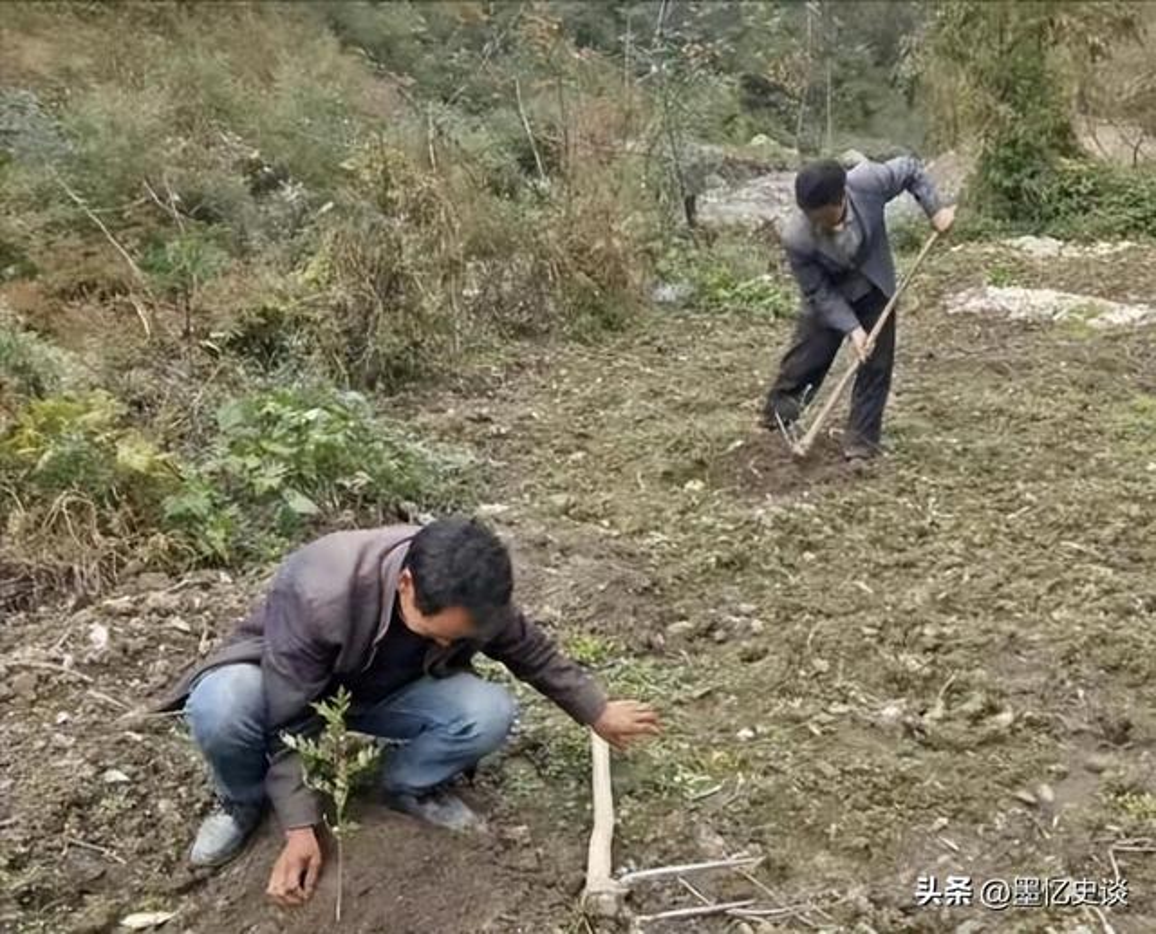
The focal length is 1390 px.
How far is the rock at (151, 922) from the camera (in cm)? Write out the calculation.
Edges: (119, 922), (174, 916)
Real span ≈ 11.4 cm
Span in the image = √((174 − 119)² + (922 − 916)²) = 55 px
Distance from the camera = focal length × real span ÷ span in the image = 1390 × 11.4 ÷ 55 = 288.1 cm
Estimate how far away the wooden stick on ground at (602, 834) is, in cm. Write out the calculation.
Edges: (609, 745), (600, 916)
Real span ≈ 36.3 cm
Span in the image = √((609 − 600)² + (916 − 745)²) = 171 px
Distance from the camera = focal length × real span ÷ span in the image = 1390 × 36.3 ÷ 171 = 295.1 cm
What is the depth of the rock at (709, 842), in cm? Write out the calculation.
Edges: (697, 822), (720, 859)
Real span ≈ 9.6 cm
Span in the image = √((720 − 697)² + (859 − 822)²) = 44 px
Distance from the camera = focal length × real span ÷ span in the image = 1390 × 9.6 ÷ 44 = 303.3 cm
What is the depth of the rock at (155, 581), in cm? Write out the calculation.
Edges: (133, 583), (172, 579)
Real span ≈ 12.0 cm
Span in the image = √((172 − 133)² + (583 − 579)²) = 39 px
Distance from the camera = focal length × real span ÷ span in the image = 1390 × 12.0 ÷ 39 = 427.7 cm
